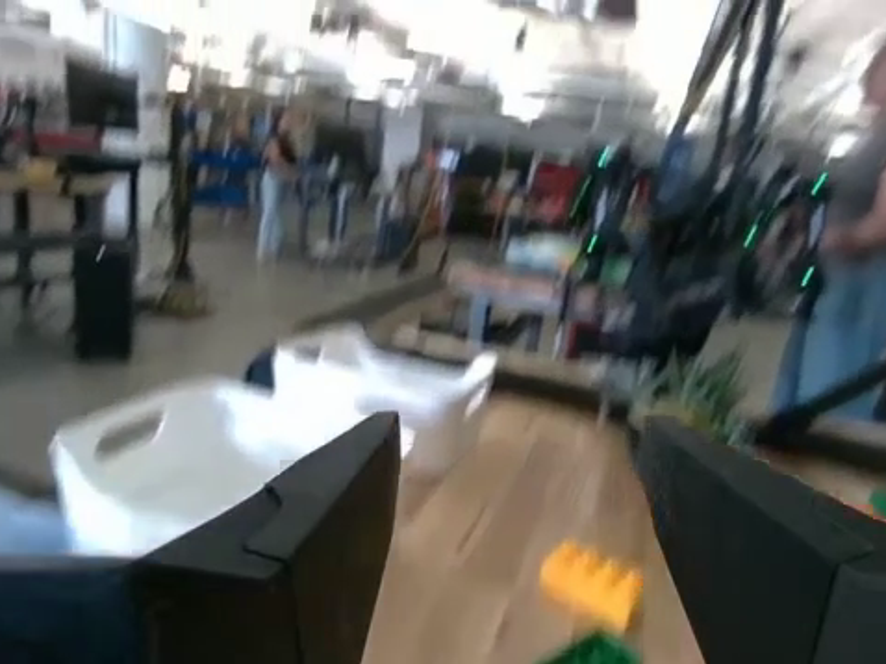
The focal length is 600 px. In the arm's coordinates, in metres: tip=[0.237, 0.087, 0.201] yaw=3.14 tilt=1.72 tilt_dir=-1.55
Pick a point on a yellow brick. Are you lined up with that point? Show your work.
Yellow brick: pixel (594, 583)
Going straight down, the gripper lands: below the picture
Error right in the picture ≈ 0.089 m
Error up in the picture ≈ 0.251 m
Picture right, in the arm's axes = (cos(yaw), sin(yaw)) = (cos(3.14), sin(3.14)) = (-1.000, 0.002)
Picture up, in the arm's axes = (-sin(yaw), cos(yaw)) = (-0.002, -1.000)
Move = error right · picture right + error up · picture up = 0.089 · (-1.000, 0.002) + 0.251 · (-0.002, -1.000) = (-0.090, -0.251) m
Goal = tip + move = (0.237, 0.087) + (-0.090, -0.251) = (0.147, -0.164) m
Length of the move = √((-0.090)² + (-0.251)²) = 0.267 m
Lined up (within 0.02 m)? 0.267 ≥ 0.02, so no
